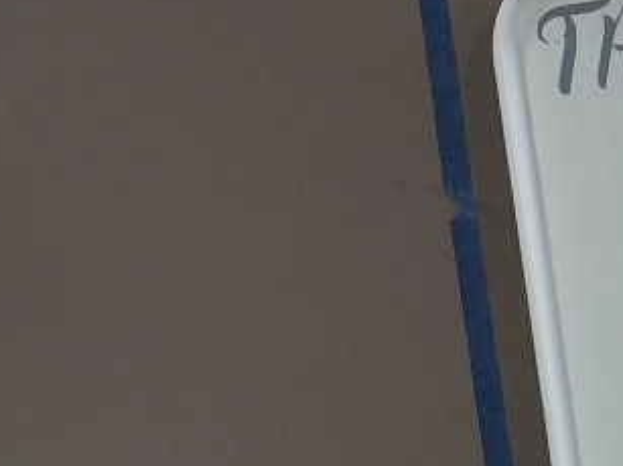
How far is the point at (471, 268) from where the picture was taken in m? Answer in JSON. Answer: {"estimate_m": 0.328}
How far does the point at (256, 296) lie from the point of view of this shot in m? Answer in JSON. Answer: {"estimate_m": 0.337}
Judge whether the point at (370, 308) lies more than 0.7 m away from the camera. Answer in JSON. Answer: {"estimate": false}
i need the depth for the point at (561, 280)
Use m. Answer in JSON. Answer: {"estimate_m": 0.322}
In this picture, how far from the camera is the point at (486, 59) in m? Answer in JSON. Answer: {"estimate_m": 0.326}
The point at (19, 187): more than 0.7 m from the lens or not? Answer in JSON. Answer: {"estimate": false}
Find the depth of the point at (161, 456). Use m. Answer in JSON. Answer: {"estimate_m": 0.342}
